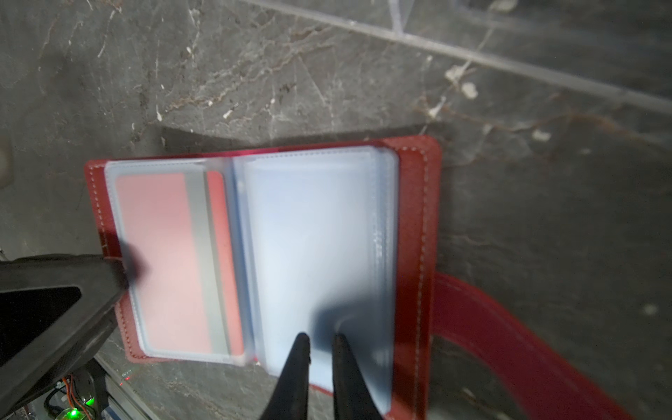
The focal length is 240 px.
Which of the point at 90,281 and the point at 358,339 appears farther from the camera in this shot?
the point at 90,281

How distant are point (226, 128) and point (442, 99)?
0.294 feet

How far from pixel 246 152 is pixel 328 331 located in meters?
0.076

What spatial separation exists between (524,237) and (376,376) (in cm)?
6.5

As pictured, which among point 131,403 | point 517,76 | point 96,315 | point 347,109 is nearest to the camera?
point 517,76

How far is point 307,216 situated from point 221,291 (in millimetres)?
54

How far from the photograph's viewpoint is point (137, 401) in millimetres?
230

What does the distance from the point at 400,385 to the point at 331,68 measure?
4.34 inches

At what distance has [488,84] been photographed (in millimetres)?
64

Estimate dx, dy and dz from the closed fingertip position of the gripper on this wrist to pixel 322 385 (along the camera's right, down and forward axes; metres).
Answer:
(0.001, 0.017, 0.003)

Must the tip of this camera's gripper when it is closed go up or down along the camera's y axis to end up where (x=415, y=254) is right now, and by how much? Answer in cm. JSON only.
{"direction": "up", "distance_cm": 3.7}

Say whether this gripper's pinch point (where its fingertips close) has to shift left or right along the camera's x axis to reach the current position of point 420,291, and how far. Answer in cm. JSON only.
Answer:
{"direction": "right", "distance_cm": 3.4}

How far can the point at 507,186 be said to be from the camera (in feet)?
0.218

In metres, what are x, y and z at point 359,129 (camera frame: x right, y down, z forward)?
(0.013, -0.026, 0.082)

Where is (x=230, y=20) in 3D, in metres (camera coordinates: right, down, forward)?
(-0.038, -0.073, 0.098)

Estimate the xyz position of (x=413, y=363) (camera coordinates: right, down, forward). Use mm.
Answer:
(32, 51, 83)

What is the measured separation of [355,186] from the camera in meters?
0.075

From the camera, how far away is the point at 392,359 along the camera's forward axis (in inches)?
3.35

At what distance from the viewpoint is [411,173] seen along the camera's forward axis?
0.241 feet

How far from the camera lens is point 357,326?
8.5 cm

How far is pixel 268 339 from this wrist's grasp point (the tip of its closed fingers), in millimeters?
25

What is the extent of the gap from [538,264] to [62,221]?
35.4 cm

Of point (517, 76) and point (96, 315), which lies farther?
point (96, 315)

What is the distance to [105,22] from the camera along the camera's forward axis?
0.137 m

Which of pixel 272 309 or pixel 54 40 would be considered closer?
pixel 272 309

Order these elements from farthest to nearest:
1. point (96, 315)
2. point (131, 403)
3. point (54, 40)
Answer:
point (131, 403) → point (54, 40) → point (96, 315)

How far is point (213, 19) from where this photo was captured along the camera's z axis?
0.333 ft
